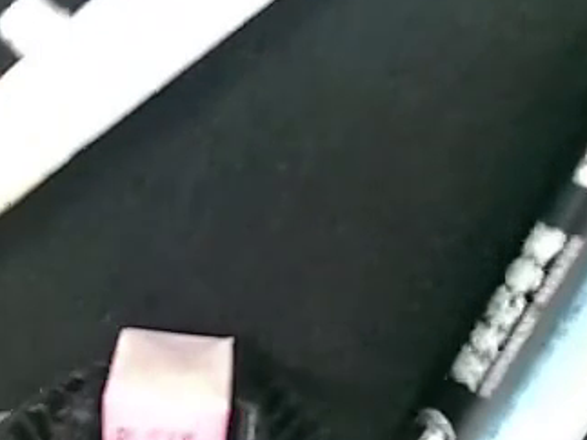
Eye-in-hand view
Camera-to-point at [71, 113] range? Answer in centimeters.
Answer:
9.7
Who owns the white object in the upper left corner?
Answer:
I can't tell who owns it from a photo.
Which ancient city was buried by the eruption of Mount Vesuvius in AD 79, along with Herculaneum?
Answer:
Pompeii
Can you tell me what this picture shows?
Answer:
It is a blurry close view of a dark surface with a pink block-like object at the bottom, a white object at the upper left, and a strip of pale lumpy pieces beside a light blue area on the right.
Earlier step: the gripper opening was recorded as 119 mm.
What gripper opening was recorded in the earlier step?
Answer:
The recorded gripper opening was 119 mm.
For this image, is the spot at pixel [44, 402] less than 24 cm away from the camera?
Answer:
yes
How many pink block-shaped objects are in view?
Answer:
There is one pink block-shaped object.
